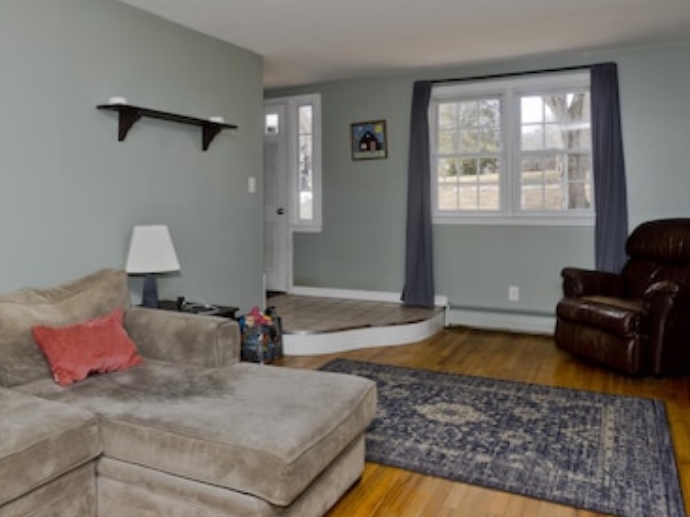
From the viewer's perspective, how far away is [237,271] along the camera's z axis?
457 cm

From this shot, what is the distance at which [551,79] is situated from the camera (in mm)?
5264

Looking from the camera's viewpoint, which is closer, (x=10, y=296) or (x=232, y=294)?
(x=10, y=296)

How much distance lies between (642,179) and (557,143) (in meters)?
0.72

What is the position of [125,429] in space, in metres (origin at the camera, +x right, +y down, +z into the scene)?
(-0.80, 0.61, 2.18)

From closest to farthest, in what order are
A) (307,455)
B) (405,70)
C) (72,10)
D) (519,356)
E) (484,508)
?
(307,455) < (484,508) < (72,10) < (519,356) < (405,70)

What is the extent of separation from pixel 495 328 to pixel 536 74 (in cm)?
226

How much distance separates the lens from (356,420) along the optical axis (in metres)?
2.47

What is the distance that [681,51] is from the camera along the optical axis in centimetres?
487

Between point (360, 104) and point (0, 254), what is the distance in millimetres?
3993

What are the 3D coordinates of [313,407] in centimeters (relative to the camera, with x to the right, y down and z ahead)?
(-13, 55, 232)

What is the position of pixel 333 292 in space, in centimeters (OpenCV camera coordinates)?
(-13, 34, 629)

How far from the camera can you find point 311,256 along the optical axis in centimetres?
642

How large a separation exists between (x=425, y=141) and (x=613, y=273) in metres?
1.94

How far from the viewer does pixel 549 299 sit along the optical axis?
553cm

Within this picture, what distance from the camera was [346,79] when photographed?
5.99 m

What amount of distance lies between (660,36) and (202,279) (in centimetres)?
385

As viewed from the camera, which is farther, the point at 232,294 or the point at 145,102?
the point at 232,294

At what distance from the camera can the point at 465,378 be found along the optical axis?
13.5ft

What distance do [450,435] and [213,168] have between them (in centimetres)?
238

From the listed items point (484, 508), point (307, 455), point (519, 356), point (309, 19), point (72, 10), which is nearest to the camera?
point (307, 455)

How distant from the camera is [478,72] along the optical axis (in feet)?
18.1
